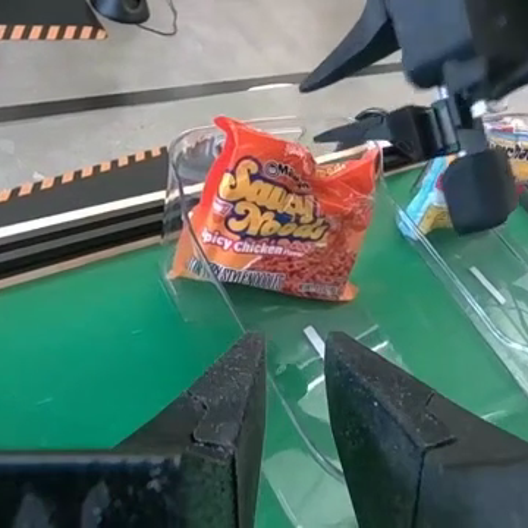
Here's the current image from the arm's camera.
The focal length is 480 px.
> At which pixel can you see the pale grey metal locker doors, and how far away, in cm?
I'd need a view that shows the pale grey metal locker doors, and this one doesn't.
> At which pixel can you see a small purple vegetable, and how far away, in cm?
This photo doesn't show any small purple vegetable.
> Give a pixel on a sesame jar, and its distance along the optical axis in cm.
No sesame jar in view, so I can't say.
> How far forward of the tool tip is the red Maruchan noodle packet seen at (272, 213), along the tool axis?
I'd say 20.8 centimetres.
